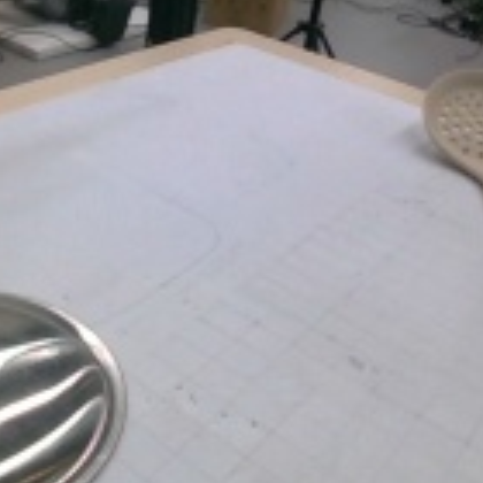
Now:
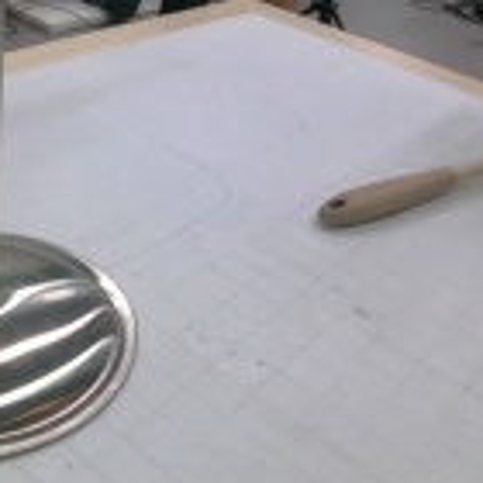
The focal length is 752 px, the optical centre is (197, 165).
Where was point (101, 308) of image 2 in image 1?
[87, 369]
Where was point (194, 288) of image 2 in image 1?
[184, 343]
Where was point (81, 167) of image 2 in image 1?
[66, 215]
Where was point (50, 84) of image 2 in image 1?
[33, 127]
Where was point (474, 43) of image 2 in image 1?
[461, 57]
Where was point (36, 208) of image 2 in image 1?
[18, 263]
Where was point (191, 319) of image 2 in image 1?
[181, 377]
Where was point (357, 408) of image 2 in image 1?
[355, 470]
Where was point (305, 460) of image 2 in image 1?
out of view
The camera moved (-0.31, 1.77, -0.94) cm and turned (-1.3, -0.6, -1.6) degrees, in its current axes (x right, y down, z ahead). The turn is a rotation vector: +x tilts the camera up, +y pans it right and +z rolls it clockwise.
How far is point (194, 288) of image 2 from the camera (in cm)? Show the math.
In image 1: (184, 343)
Lens distortion: small
With the camera's turn undone = (184, 343) rotated by (1.3, 0.6, 1.6) degrees = (187, 325)
Shift in y = 325 - 288 = 37 px
Pixels from centre = 325 - 165 = 160 px
Depth = (focal length * move down - pixels from centre * move ahead) / shift = (752 * 1.77 - 160 * (-0.94)) / 37 = (1331.04 - (-150.4)) / 37 = 1481.44 / 37 = 40.0 cm
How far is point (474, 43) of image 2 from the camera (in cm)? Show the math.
In image 1: (461, 57)
Lens distortion: small
With the camera's turn undone = (461, 57) rotated by (1.3, 0.6, 1.6) degrees = (474, 47)
Shift in y = 47 - 43 = 4 px, too small to triangulate
Estimated depth ≈ 316.7 cm
